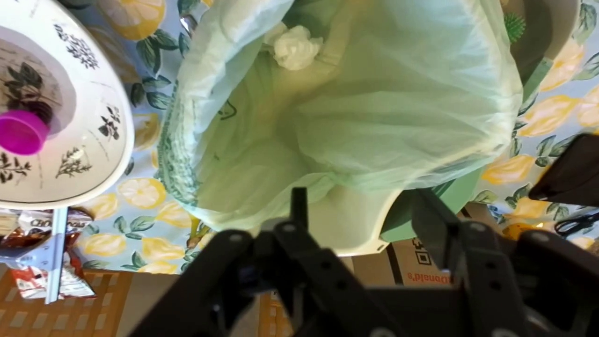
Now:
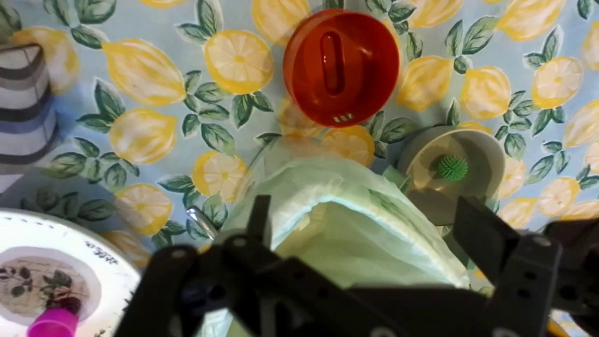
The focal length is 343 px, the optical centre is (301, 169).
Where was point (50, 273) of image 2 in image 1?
[16, 65]
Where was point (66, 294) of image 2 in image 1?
[35, 97]
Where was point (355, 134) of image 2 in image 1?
out of view
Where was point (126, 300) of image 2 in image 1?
[104, 118]
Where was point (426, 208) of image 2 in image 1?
hidden
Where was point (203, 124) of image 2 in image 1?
out of view
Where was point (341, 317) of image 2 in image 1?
on the gripper
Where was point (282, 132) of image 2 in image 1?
out of view
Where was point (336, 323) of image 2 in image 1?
on the gripper
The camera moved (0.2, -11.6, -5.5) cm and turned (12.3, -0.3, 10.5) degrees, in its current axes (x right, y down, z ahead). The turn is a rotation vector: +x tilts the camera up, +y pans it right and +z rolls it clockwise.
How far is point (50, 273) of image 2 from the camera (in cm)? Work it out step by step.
Match in image 1: (16, 65)
Lens distortion: small
Without the rotation = (16, 65) rotated by (-12.3, 0.3, -10.5) degrees = (19, 193)
Shift in y = 193 - 273 = -80 px
Pixels from centre = 193 - 169 = 24 px
Depth = (focal length * move down - pixels from centre * move ahead) / shift = (343 * (-11.6) - 24 * (-5.5)) / (-80) = (-3978.8 - (-132)) / (-80) = -3846.8 / (-80) = 48.1 cm
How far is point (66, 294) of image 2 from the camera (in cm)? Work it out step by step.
Match in image 1: (35, 97)
Lens distortion: small
Without the rotation = (35, 97) rotated by (-12.3, 0.3, -10.5) degrees = (38, 220)
Shift in y = 220 - 294 = -74 px
Pixels from centre = 220 - 169 = 51 px
Depth = (focal length * move down - pixels from centre * move ahead) / shift = (343 * (-11.6) - 51 * (-5.5)) / (-74) = (-3978.8 - (-280.5)) / (-74) = -3698.3 / (-74) = 50.0 cm
